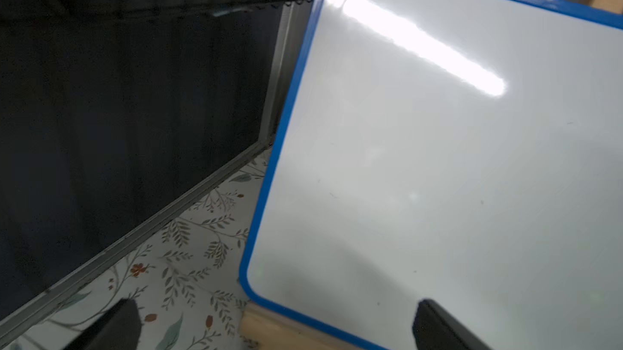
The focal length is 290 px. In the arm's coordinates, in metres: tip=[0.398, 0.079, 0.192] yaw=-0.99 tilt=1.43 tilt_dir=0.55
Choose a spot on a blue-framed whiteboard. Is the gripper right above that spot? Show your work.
Blue-framed whiteboard: at (486, 183)
Spot straight below the gripper: below the picture
Offset right in the picture ~ 0.114 m
Offset up in the picture ~ 0.070 m
Picture right, in the arm's axes = (cos(yaw), sin(yaw)) = (cos(-0.99), sin(-0.99)) = (0.549, -0.836)
Picture up, in the arm's axes = (-sin(yaw), cos(yaw)) = (0.836, 0.549)
Move = offset right * picture right + offset up * picture up = 0.114 * (0.549, -0.836) + 0.070 * (0.836, 0.549) = (0.121, -0.057) m
New position = tip + move = (0.398, 0.079) + (0.121, -0.057) = (0.519, 0.022) m
Length of the move = sqrt(0.121**2 + (-0.057)**2) = 0.134 m
Lined up (within 0.02 m)? 0.134 >= 0.02, so no
